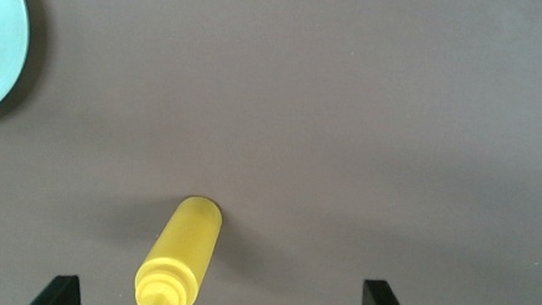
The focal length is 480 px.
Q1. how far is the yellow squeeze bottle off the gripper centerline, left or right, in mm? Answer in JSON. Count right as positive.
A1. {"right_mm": -50}

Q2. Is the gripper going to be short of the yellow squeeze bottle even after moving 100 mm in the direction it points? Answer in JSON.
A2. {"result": true}

